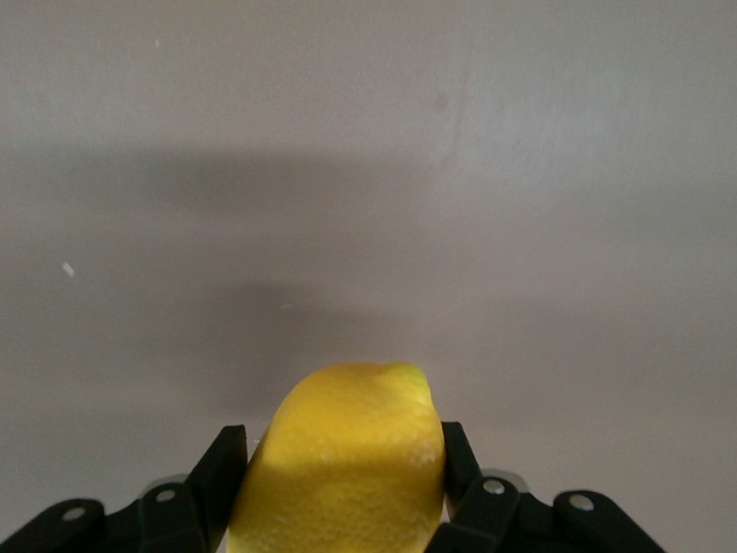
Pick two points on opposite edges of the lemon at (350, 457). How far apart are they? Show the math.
Physical span ≈ 5.5 cm
Endpoints: (253, 457), (443, 457)
Span in pixels = 443 − 253 = 190 px
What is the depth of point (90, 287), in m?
0.267
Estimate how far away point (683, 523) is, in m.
0.309
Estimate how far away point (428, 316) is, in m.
0.269
